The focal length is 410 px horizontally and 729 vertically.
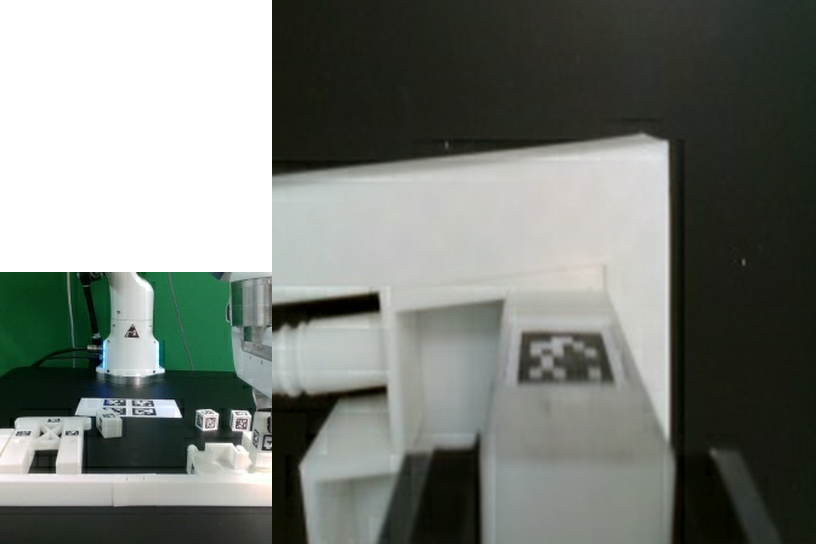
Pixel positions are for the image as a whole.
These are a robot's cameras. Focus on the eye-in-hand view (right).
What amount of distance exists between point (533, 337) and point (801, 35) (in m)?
0.128

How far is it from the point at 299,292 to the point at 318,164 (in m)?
0.036

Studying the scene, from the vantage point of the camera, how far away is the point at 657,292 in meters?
0.132

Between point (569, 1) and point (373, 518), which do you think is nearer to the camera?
point (569, 1)

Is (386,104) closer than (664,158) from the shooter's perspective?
No

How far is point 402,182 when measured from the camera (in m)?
0.123

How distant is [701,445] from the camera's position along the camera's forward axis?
17.2 cm

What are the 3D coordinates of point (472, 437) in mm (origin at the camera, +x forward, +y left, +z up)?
(166, 28, -37)

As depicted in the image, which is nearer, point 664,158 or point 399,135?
point 664,158

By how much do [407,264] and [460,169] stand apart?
0.076ft

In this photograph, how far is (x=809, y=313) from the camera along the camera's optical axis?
0.167 meters

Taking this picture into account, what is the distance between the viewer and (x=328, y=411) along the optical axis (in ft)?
0.537

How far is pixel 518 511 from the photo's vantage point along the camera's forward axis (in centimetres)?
6.7

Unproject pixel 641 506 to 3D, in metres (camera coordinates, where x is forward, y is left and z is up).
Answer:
(0.068, -0.016, -0.021)

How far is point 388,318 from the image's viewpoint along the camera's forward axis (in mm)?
132

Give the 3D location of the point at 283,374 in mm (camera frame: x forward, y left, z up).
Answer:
(144, 90, -20)

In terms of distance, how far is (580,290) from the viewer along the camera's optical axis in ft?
0.428

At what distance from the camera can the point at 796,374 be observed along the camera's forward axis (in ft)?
0.557

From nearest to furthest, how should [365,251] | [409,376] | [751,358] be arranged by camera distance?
[365,251]
[409,376]
[751,358]

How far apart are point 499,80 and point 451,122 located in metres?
0.019

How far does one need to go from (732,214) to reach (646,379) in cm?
5.6

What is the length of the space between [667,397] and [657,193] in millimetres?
39

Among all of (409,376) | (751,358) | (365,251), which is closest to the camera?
(365,251)
